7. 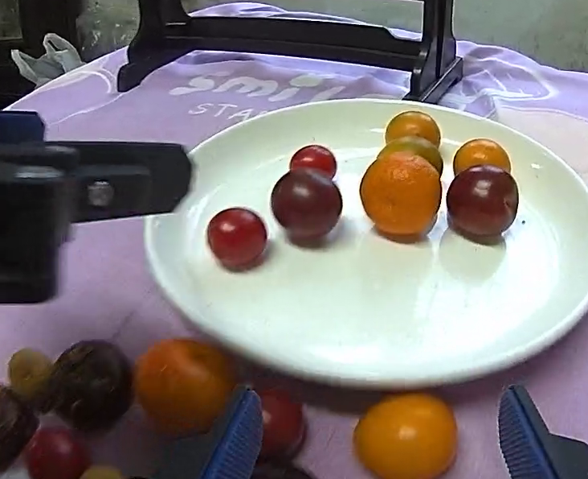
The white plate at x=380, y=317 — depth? 9.3 in.
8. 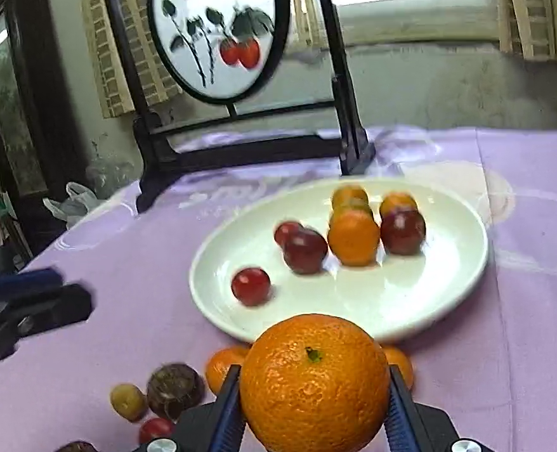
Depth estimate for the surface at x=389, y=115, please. 42.9 in.
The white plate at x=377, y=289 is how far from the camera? 12.0 in.
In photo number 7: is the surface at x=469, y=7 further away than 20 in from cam Yes.
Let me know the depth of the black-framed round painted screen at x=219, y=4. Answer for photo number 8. 18.2 in.
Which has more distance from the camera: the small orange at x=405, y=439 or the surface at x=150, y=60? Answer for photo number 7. The surface at x=150, y=60.
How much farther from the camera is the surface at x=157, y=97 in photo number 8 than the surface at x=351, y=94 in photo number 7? 31.4 in.
